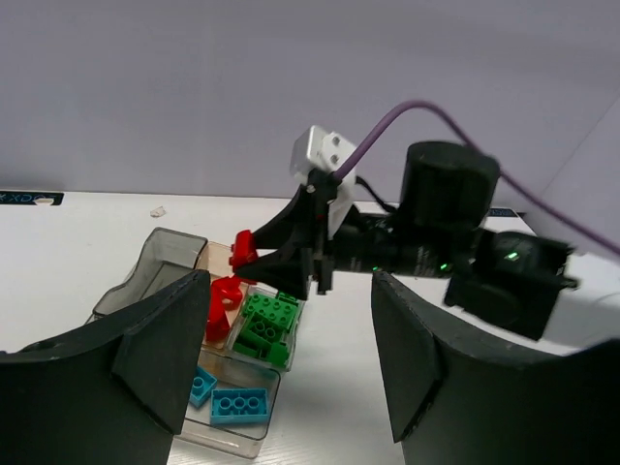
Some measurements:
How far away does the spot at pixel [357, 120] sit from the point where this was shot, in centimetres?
68.0 cm
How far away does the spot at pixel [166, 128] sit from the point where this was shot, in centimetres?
61.3 cm
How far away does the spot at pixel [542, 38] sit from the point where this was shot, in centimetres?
64.8 cm
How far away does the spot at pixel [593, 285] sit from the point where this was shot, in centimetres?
26.6 cm
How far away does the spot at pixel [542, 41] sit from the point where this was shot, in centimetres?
65.1 cm
